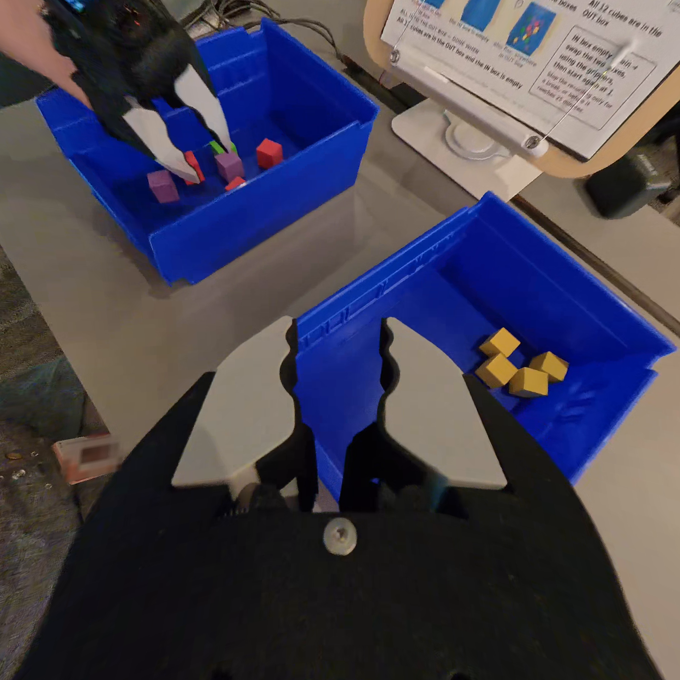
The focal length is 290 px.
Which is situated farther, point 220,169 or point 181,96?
point 220,169

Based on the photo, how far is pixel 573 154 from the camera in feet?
0.981

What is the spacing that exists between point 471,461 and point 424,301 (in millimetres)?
303

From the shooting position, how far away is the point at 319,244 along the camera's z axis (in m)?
0.370

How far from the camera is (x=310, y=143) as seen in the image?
0.422 meters

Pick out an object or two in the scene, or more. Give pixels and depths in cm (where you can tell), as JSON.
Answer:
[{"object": "white stand", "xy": [460, 139], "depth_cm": 44.2}, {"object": "red cube", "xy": [198, 169]}, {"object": "grey table", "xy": [220, 324], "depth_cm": 32.2}]

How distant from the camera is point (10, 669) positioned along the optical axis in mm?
252

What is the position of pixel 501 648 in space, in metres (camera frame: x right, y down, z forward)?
(0.022, 0.042, 0.039)

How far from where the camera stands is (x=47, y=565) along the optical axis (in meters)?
0.285

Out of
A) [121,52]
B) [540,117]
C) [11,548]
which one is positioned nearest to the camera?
[121,52]

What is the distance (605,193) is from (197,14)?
2.583ft

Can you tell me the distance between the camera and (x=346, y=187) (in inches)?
15.77

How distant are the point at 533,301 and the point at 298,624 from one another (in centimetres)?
35.3

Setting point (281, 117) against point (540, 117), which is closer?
point (540, 117)

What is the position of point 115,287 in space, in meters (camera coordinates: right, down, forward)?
(-0.258, -0.061, 0.328)

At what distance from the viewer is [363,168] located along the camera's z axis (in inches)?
16.67

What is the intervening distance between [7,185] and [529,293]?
648 mm

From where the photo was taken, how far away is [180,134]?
15.05 inches
